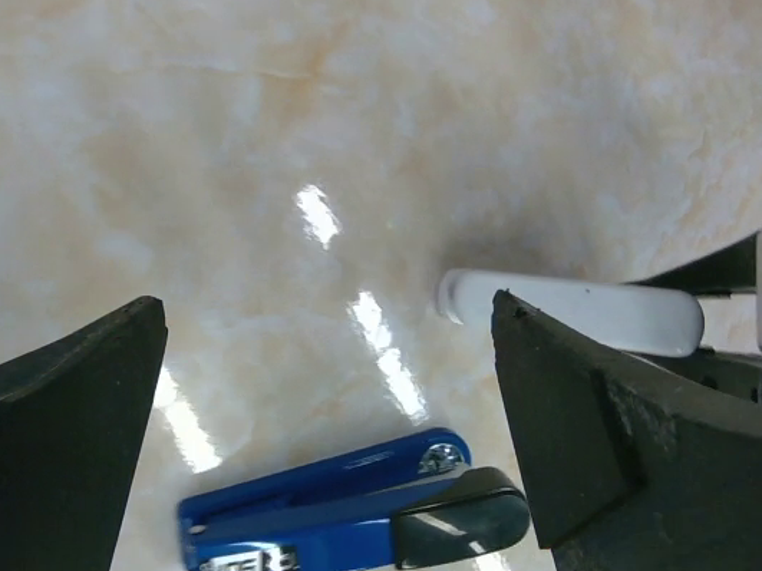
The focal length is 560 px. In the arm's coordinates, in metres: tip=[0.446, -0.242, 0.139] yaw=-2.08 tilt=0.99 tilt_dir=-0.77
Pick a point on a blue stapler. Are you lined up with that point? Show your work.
Blue stapler: at (402, 502)
Spot straight below the gripper: (234, 294)
Gap right in the picture ≈ 0.064 m
Gap up in the picture ≈ -0.087 m
Picture right, in the arm's axes = (cos(yaw), sin(yaw)) = (cos(-2.08), sin(-2.08)) = (-0.487, -0.873)
Picture up, in the arm's axes = (-sin(yaw), cos(yaw)) = (0.873, -0.487)
Move = gap right × picture right + gap up × picture up = 0.064 × (-0.487, -0.873) + (-0.087) × (0.873, -0.487) = (-0.107, -0.014) m
Goal = tip + move = (0.446, -0.242) + (-0.107, -0.014) = (0.339, -0.256) m
Length of the move = √((-0.107)² + (-0.014)²) = 0.108 m
Lined up (within 0.02 m)? 0.108 ≥ 0.02, so no
